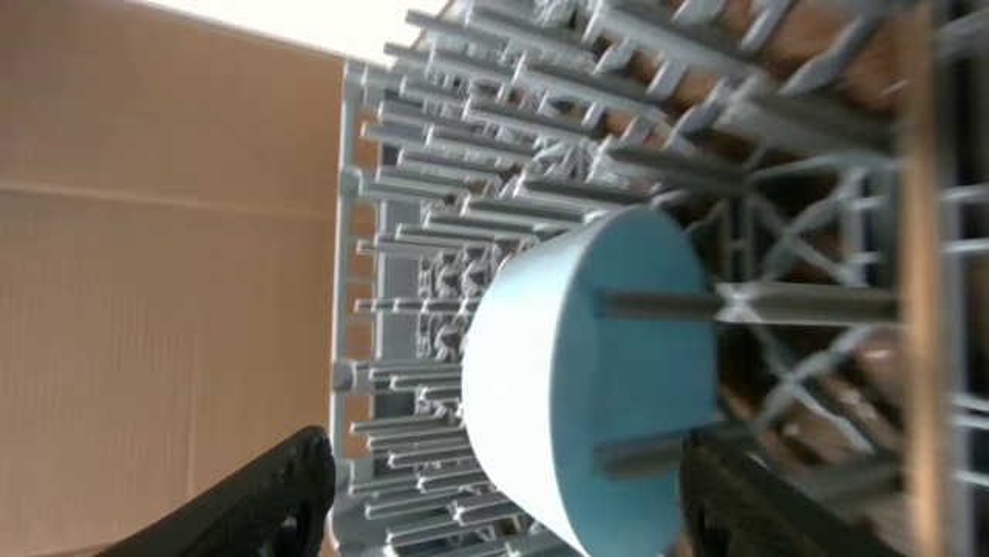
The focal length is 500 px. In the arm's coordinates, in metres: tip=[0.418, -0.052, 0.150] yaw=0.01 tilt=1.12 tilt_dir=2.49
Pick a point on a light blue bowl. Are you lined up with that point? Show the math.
Light blue bowl: pixel (581, 379)
Going straight down, the gripper lands at: (858, 409)
Offset right in the image ≈ -0.029 m
Offset up in the image ≈ 0.011 m
Image right, in the arm's axes = (cos(yaw), sin(yaw)) = (cos(0.01), sin(0.01)) = (1.000, 0.010)
Image up, in the arm's axes = (-sin(yaw), cos(yaw)) = (-0.010, 1.000)
Move = offset right * image right + offset up * image up = -0.029 * (1.000, 0.010) + 0.011 * (-0.010, 1.000) = (-0.029, 0.011) m
Goal = tip + move = (0.418, -0.052) + (-0.029, 0.011) = (0.389, -0.041) m
Distance to move = sqrt((-0.029)^2 + 0.011^2) = 0.031 m
Lined up (within 0.02 m)? 0.031 >= 0.02, so no
